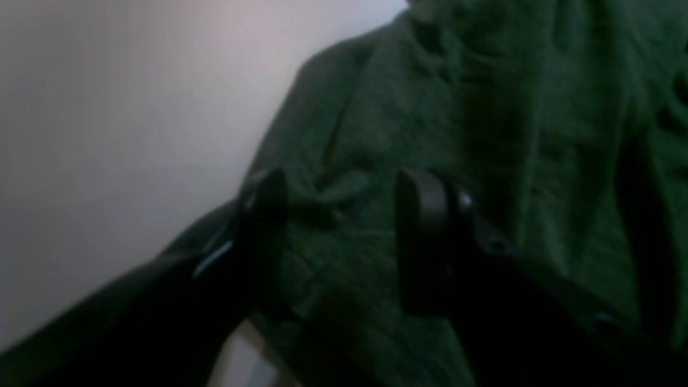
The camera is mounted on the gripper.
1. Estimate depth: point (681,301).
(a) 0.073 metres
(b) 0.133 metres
b
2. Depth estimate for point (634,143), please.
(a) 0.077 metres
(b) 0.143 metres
b
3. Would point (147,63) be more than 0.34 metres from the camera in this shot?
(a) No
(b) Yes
a
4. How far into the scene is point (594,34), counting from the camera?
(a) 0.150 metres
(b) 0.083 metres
a
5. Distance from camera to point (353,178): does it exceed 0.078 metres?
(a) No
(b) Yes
b
